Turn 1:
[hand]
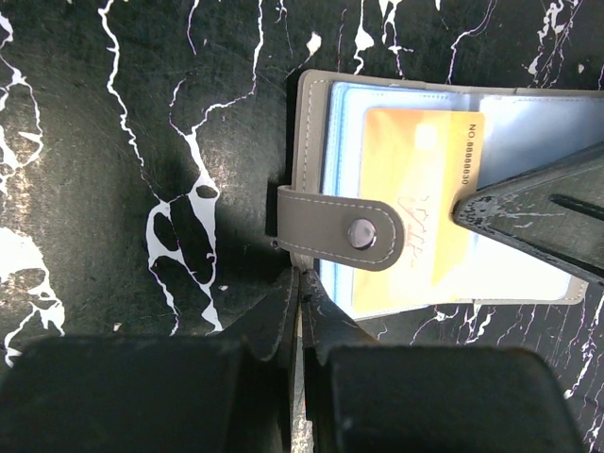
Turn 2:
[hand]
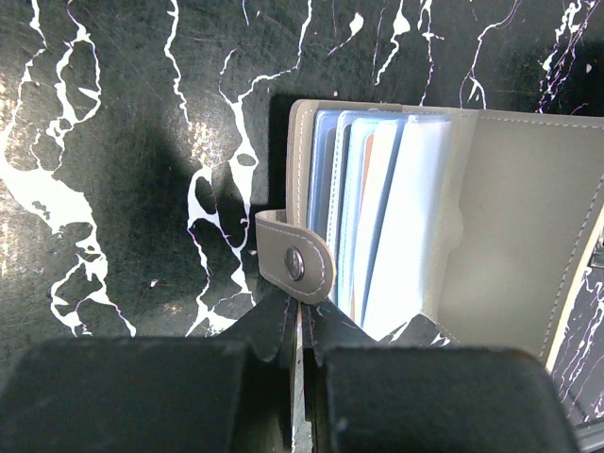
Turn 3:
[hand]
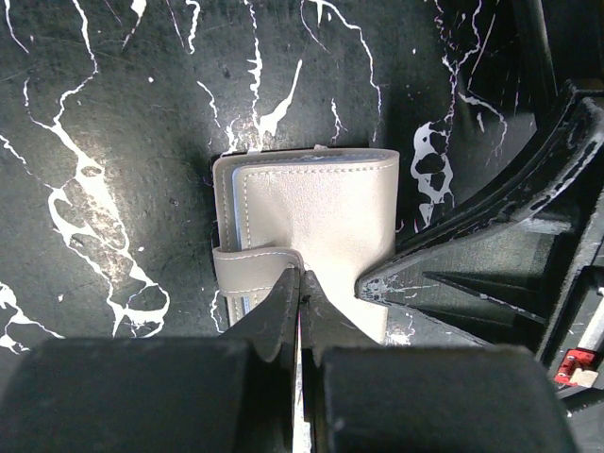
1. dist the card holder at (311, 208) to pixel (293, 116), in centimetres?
4.3 cm.
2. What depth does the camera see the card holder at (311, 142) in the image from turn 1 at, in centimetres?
13.4 cm.
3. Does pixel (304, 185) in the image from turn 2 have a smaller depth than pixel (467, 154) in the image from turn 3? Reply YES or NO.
YES.
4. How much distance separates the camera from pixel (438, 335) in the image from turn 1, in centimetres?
19.9 cm.
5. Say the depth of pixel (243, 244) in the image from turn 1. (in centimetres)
14.1 cm.
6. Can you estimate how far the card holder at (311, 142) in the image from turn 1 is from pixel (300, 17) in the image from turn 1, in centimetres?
4.3 cm.
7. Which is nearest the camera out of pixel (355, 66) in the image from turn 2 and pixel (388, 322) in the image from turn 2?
Pixel (355, 66) in the image from turn 2.
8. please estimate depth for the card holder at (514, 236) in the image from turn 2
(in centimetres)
14.9 cm.
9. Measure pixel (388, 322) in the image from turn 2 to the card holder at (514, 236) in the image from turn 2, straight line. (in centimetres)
6.8 cm.
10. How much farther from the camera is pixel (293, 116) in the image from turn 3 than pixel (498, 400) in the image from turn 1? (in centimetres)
13.3 cm.
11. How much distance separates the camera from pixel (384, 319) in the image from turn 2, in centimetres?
17.6 cm.
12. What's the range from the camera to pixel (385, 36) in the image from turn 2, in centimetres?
14.4 cm.
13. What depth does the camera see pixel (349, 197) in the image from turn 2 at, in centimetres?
14.1 cm.
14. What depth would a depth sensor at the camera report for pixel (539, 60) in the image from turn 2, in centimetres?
18.5 cm.
